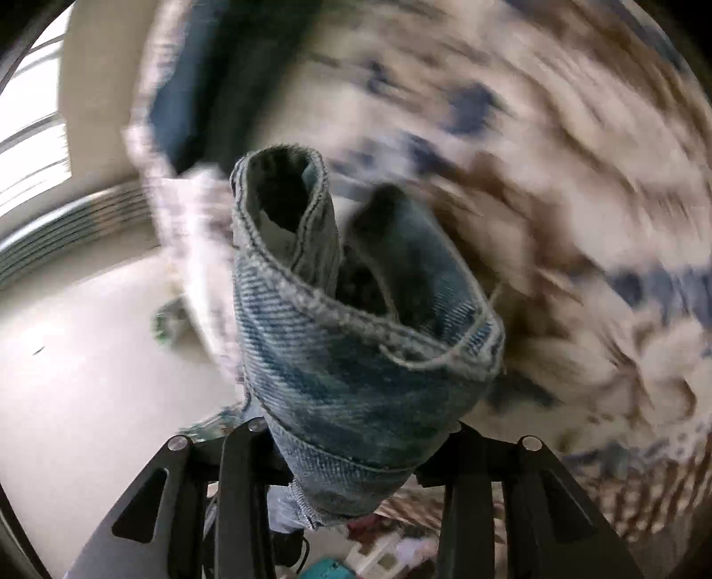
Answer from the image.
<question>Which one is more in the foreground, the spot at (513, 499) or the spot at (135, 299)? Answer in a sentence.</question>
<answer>Between the spot at (135, 299) and the spot at (513, 499), the nearer to the camera turns out to be the spot at (513, 499).</answer>
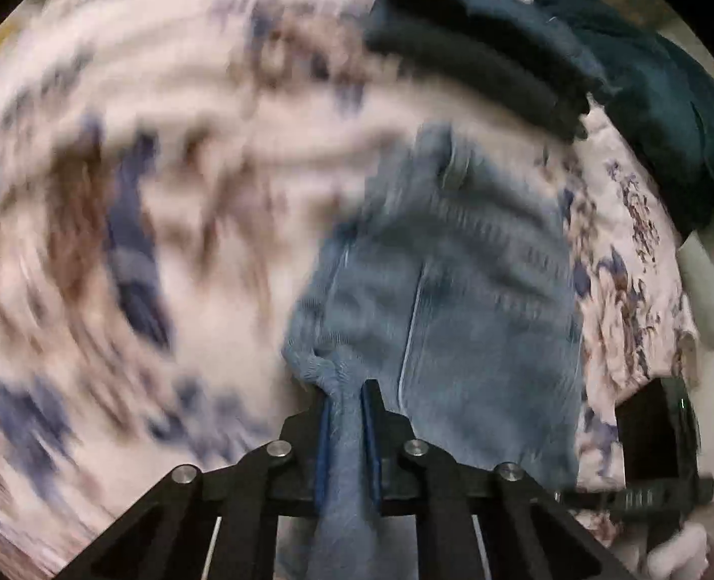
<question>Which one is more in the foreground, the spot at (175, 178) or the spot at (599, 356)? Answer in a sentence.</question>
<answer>Between the spot at (599, 356) and the spot at (175, 178), the nearer to the camera turns out to be the spot at (175, 178).</answer>
